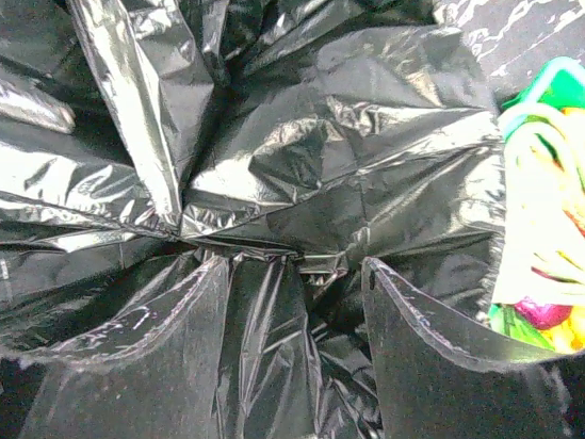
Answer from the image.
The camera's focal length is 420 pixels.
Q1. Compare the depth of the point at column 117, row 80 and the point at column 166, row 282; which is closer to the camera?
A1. point at column 117, row 80

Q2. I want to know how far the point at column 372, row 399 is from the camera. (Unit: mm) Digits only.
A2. 169

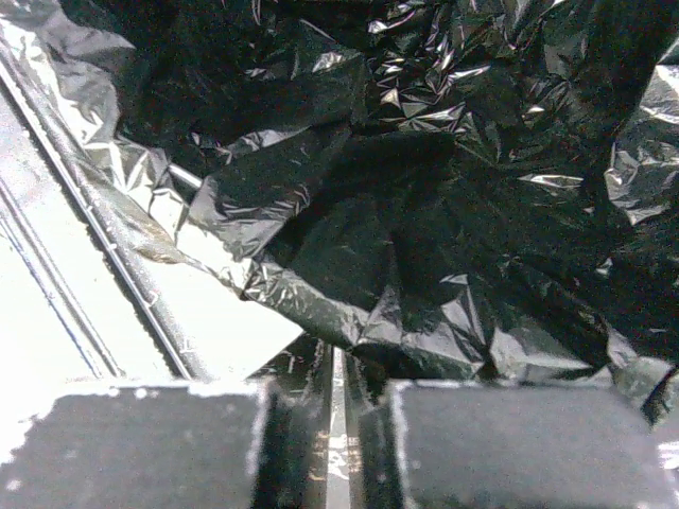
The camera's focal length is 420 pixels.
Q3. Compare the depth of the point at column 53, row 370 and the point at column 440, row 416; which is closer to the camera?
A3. point at column 440, row 416

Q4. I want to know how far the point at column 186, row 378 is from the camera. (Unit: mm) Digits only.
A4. 368

